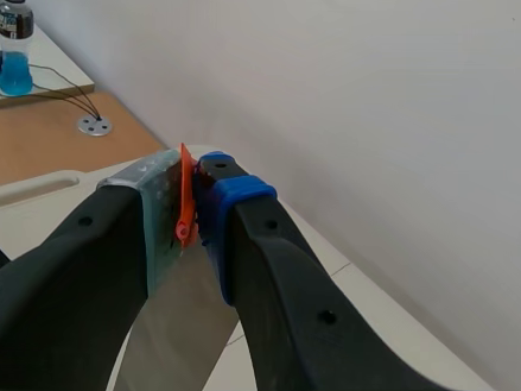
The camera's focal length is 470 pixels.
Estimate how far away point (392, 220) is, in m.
0.666
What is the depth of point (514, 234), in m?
0.551
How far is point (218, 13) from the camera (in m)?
0.799
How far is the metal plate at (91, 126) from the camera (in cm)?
95.3
